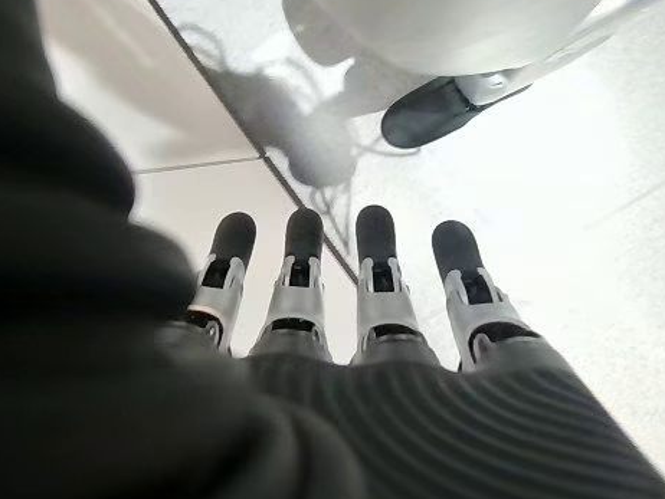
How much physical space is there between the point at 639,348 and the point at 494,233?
20.2cm

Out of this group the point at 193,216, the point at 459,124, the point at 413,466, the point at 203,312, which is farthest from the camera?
the point at 459,124

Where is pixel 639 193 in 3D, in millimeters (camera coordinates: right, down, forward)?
(321, -60, 470)

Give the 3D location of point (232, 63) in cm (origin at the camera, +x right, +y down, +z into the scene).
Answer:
(-12.6, -23.5, 52.5)

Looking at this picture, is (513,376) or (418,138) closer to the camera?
(513,376)

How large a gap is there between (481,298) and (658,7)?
0.511 meters

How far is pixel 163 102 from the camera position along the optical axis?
360 millimetres

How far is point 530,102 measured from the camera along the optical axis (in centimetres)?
47.3

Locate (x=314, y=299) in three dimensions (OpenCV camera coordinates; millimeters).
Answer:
(-5, 13, 111)

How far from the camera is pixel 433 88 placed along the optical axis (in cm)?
45.1

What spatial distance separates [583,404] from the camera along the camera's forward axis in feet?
0.235

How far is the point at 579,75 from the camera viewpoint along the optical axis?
463 mm

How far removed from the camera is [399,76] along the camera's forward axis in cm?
48.8

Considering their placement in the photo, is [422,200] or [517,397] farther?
[422,200]

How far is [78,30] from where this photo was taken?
12.40 inches

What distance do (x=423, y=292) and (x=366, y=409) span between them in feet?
1.578

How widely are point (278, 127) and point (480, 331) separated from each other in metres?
0.475

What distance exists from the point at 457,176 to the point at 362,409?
0.474 metres

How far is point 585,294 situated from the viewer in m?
0.500

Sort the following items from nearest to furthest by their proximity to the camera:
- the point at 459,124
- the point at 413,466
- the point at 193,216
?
the point at 413,466 → the point at 193,216 → the point at 459,124

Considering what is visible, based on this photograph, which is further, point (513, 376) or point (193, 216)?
point (193, 216)

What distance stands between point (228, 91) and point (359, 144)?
0.596ft

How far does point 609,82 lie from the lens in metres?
0.458
